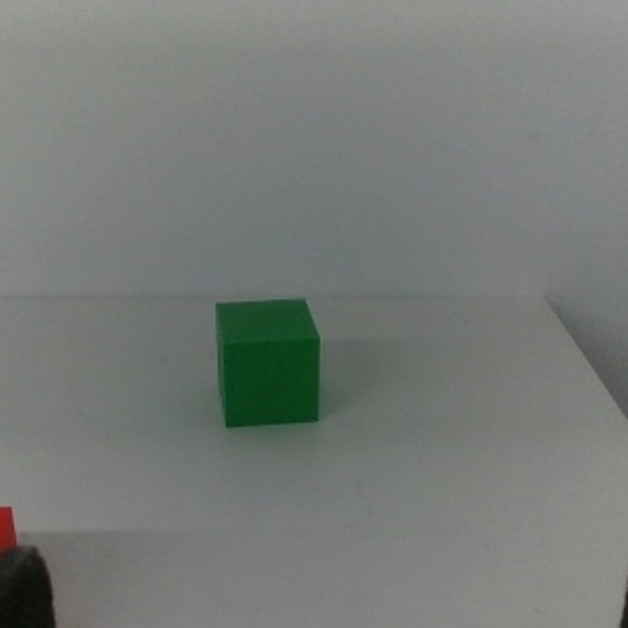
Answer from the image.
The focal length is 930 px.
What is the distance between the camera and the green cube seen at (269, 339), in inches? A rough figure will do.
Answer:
I'd estimate 18 in.
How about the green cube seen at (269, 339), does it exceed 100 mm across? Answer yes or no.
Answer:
no
